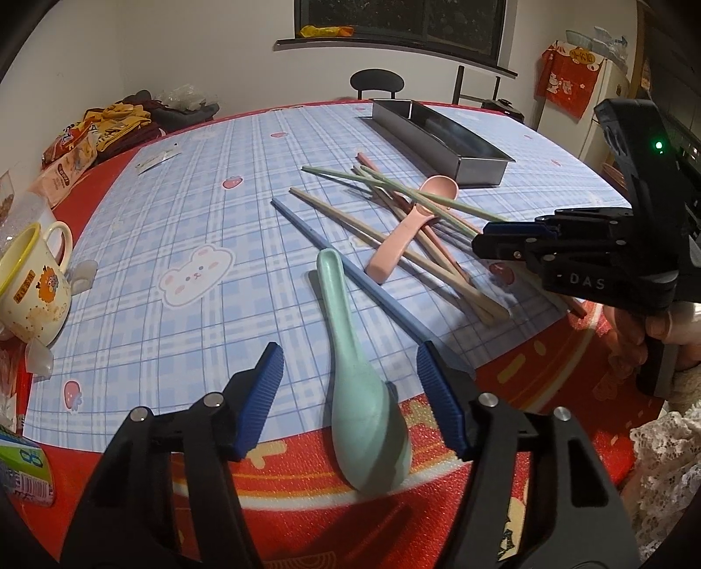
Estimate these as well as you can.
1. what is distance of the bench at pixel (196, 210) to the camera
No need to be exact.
24 centimetres
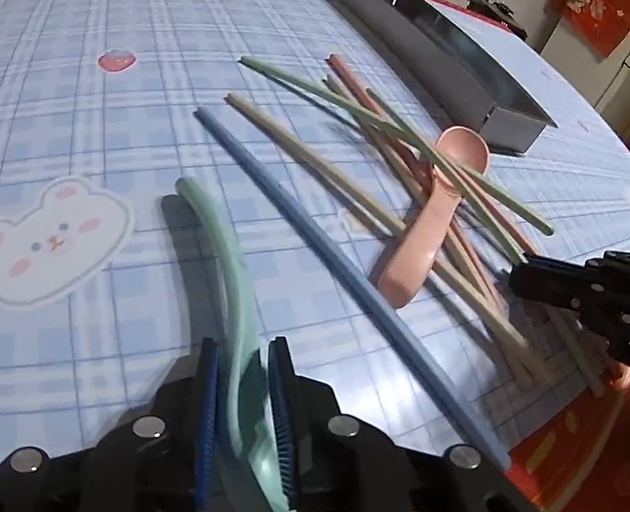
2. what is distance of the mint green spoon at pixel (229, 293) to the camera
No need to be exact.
13 centimetres
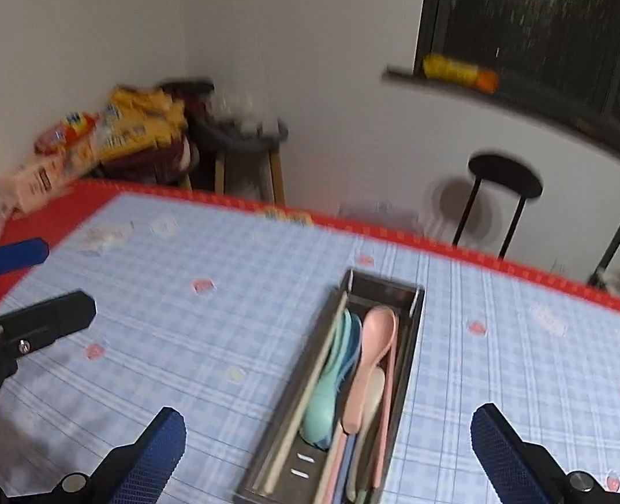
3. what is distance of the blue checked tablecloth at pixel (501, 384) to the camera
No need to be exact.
34 centimetres
